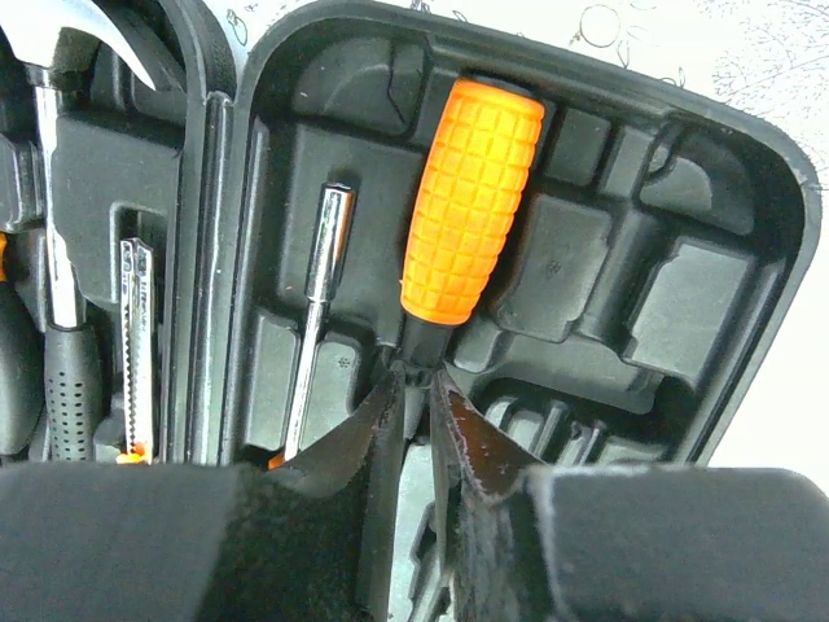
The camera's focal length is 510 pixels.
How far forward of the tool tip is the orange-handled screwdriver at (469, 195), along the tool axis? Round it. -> 2 centimetres forward.
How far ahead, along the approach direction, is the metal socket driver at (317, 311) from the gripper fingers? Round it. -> 2 centimetres from the fingertips.
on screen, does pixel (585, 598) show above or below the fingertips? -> Pixel (585, 598) appears below the fingertips in the image.
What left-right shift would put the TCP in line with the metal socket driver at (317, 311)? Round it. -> About 3 centimetres to the left.
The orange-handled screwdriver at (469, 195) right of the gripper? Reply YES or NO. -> YES
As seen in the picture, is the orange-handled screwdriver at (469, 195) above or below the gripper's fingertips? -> In the picture, the orange-handled screwdriver at (469, 195) is above the gripper's fingertips.
